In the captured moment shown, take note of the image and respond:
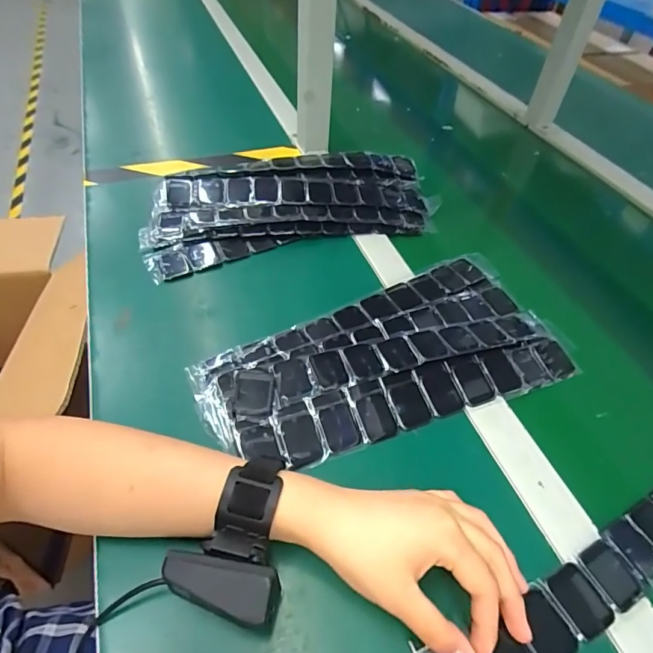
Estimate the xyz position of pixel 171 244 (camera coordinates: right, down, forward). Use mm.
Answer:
(-173, -93, 504)

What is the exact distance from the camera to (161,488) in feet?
0.920

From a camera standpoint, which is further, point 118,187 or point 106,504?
point 118,187

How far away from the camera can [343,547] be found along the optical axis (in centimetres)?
26.9

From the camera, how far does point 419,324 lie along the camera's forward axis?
1.451 ft

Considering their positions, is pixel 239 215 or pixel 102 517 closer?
pixel 102 517

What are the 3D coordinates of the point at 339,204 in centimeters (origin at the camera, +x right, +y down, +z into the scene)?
(1.7, -15.2, 55.0)

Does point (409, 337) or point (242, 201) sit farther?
point (242, 201)

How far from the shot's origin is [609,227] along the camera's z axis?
55.76 inches

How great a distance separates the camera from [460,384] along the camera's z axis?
397 millimetres

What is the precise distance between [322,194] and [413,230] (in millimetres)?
127

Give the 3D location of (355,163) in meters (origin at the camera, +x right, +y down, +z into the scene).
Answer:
(0.040, -0.214, 0.577)

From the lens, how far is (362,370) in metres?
0.399

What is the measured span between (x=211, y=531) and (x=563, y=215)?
1.549 metres

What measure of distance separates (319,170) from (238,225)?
0.135 metres

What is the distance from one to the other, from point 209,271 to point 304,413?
212mm

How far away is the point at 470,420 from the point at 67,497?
0.303m

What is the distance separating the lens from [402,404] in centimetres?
38.4

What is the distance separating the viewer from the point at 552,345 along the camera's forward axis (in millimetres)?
442

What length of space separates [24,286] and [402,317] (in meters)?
0.617

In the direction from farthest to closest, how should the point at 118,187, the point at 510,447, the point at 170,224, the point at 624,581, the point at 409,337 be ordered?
1. the point at 118,187
2. the point at 170,224
3. the point at 409,337
4. the point at 510,447
5. the point at 624,581

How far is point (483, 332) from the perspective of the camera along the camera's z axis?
1.437 ft

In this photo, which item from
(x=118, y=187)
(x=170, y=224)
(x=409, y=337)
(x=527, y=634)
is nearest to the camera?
(x=527, y=634)
